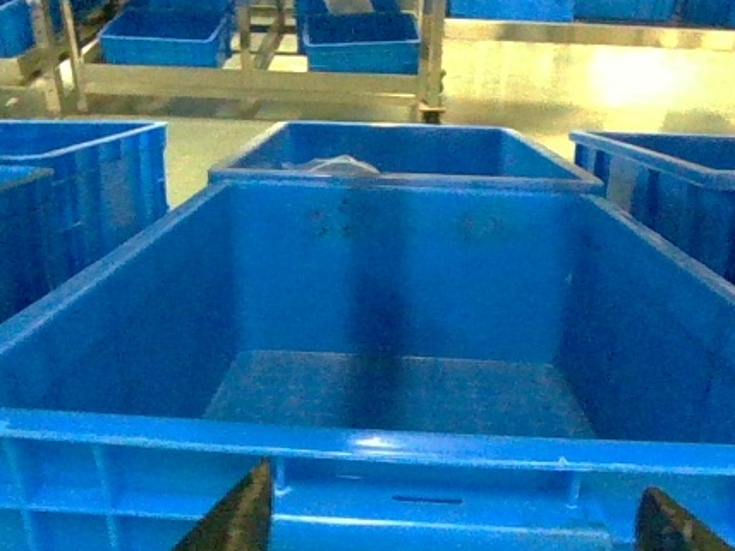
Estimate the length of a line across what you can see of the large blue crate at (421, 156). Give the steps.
Physical span ≈ 34.6 cm
Opposite edges: (240, 151), (564, 160)
Apparent span = sqrt((564 - 240)^2 + (160 - 151)^2) = 324 px
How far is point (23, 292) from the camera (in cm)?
58.2
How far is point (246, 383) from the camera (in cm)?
57.8
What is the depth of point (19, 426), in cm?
19.0
